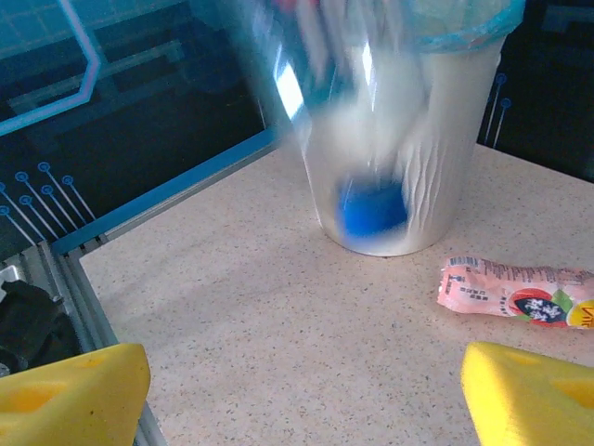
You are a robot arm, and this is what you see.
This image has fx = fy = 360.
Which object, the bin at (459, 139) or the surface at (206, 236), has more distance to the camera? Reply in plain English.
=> The surface at (206, 236) is the farther one.
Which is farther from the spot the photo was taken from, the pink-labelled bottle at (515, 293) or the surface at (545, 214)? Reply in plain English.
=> The surface at (545, 214) is deeper.
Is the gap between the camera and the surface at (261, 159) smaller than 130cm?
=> Yes.
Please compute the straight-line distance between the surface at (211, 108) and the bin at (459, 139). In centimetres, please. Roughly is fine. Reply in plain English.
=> Around 54cm, point to point.
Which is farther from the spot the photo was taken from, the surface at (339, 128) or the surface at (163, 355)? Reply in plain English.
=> The surface at (163, 355), I'd say.
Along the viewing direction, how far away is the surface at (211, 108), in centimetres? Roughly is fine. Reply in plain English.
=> 77cm from the camera.
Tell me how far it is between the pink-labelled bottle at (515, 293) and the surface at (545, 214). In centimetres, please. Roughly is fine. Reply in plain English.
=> ~22cm
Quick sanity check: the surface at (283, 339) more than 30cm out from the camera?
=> Yes.
